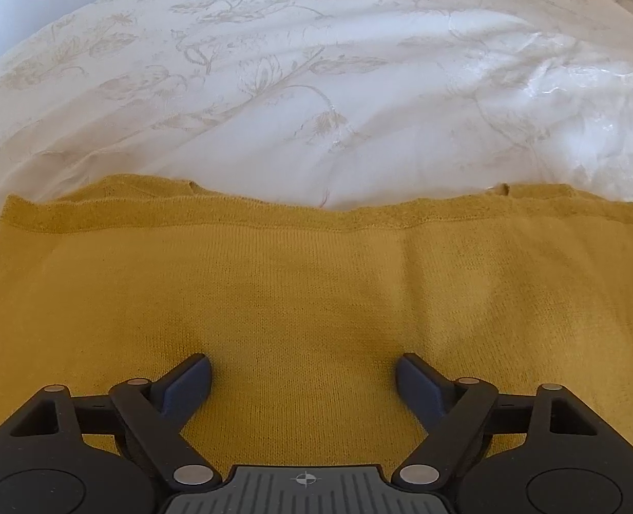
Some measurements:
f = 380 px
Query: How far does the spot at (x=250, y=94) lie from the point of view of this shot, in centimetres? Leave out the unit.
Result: 27.1
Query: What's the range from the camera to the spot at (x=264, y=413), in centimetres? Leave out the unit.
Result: 12.9
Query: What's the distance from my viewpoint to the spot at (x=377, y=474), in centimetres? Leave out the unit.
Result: 6.0
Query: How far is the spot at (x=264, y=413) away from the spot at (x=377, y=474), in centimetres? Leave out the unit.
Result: 7.7
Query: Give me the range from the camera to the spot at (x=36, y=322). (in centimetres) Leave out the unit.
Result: 14.6
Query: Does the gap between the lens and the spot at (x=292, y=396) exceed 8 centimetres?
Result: yep
